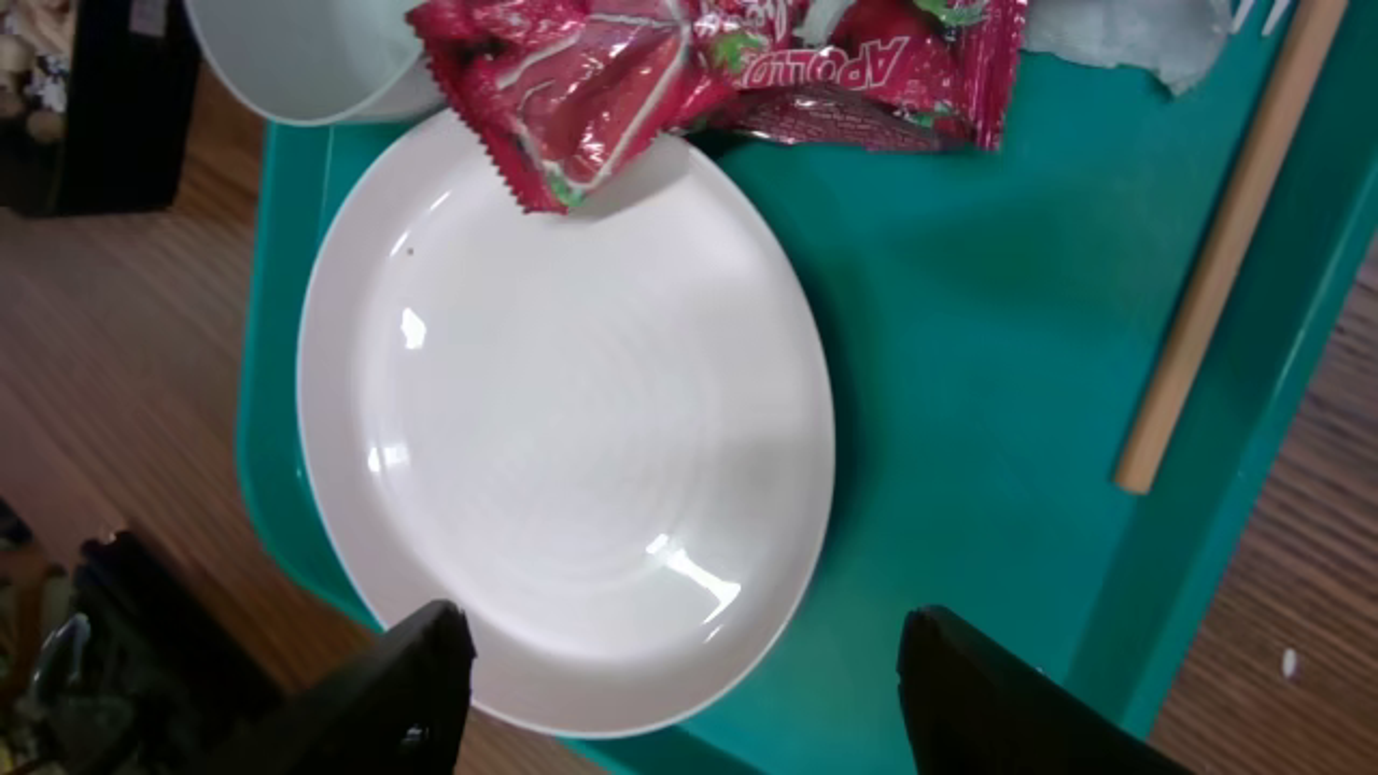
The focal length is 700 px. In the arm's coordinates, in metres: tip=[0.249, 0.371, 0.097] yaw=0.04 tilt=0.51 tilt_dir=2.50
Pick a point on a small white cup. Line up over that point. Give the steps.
Small white cup: at (317, 63)
Going straight down, the gripper lands at: (820, 491)
Offset right in the image ≈ -0.164 m
Offset up in the image ≈ 0.121 m
Image right, in the arm's axes = (cos(yaw), sin(yaw)) = (cos(0.04), sin(0.04)) = (0.999, 0.040)
Image up, in the arm's axes = (-sin(yaw), cos(yaw)) = (-0.040, 0.999)
Move = offset right * image right + offset up * image up = -0.164 * (0.999, 0.040) + 0.121 * (-0.040, 0.999) = (-0.169, 0.114) m
New position = tip + move = (0.249, 0.371) + (-0.169, 0.114) = (0.080, 0.485) m
Distance to move = sqrt((-0.169)^2 + 0.114^2) = 0.204 m
Lined up before moving (within 0.02 m)? 0.204 >= 0.02, so no
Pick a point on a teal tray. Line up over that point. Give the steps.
Teal tray: at (993, 268)
Going straight down, the gripper lands at: (820, 491)
Offset right in the image ≈ 0.036 m
Offset up in the image ≈ 0.054 m
Image right, in the arm's axes = (cos(yaw), sin(yaw)) = (cos(0.04), sin(0.04)) = (0.999, 0.040)
Image up, in the arm's axes = (-sin(yaw), cos(yaw)) = (-0.040, 0.999)
Move = offset right * image right + offset up * image up = 0.036 * (0.999, 0.040) + 0.054 * (-0.040, 0.999) = (0.034, 0.055) m
New position = tip + move = (0.249, 0.371) + (0.034, 0.055) = (0.283, 0.426) m
Distance to move = sqrt(0.034^2 + 0.055^2) = 0.065 m
Lined up before moving (within 0.02 m)? 0.065 >= 0.02, so no
